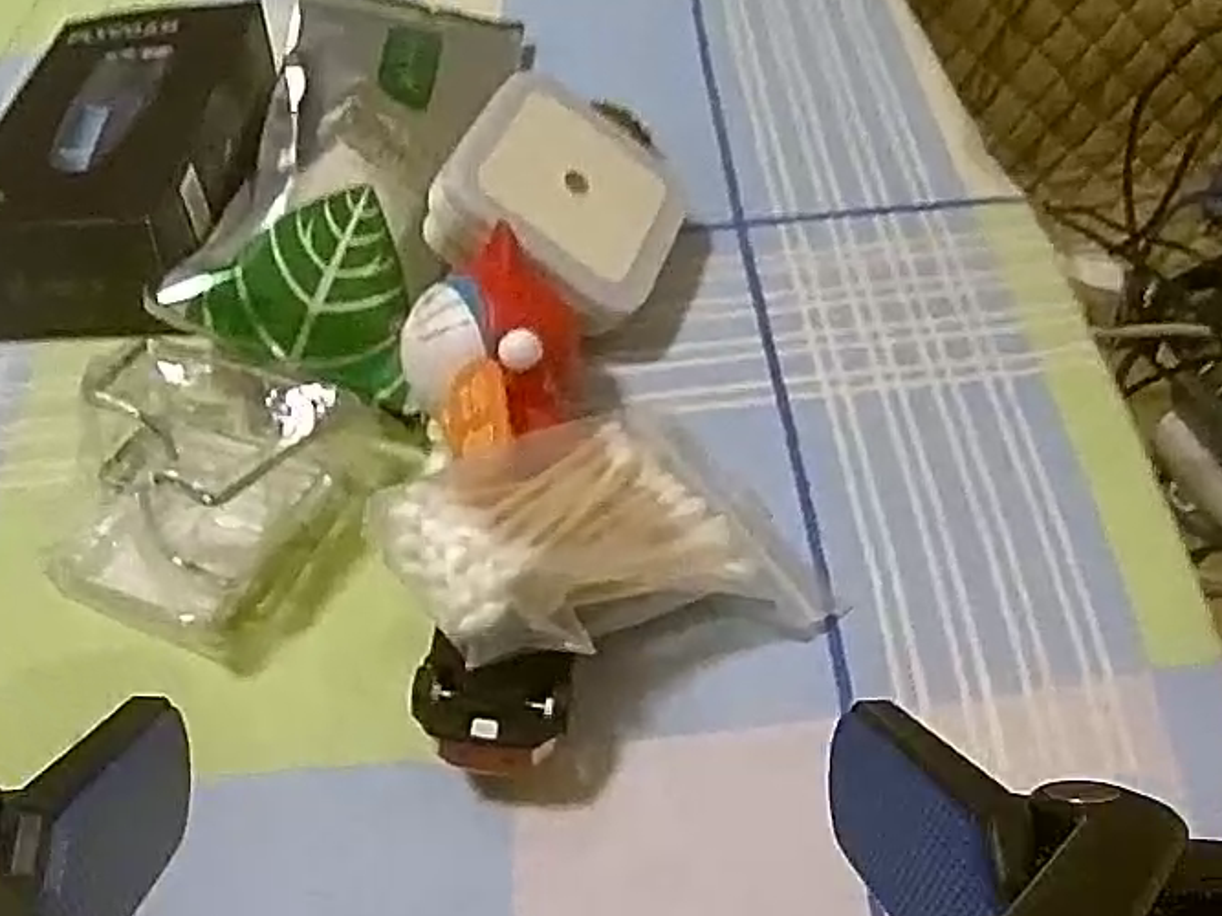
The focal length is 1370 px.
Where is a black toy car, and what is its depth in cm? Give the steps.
Location: (495, 711)
Endpoints: (409, 693), (571, 722)
Size in the image = sqrt((571 - 409)^2 + (722 - 693)^2) = 165 px
Real size ≈ 3.5 cm
Depth = focal length * real size / size in the image = 1370 * 3.5 / 165 = 29.1 cm
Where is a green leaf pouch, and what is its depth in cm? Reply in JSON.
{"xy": [321, 295], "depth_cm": 37.3}
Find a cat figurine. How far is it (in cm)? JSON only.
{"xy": [495, 350], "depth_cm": 33.4}
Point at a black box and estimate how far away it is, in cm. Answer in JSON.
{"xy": [110, 195], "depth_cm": 39.6}
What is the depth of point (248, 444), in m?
0.353
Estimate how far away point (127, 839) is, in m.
0.111
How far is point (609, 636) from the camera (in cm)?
31.4
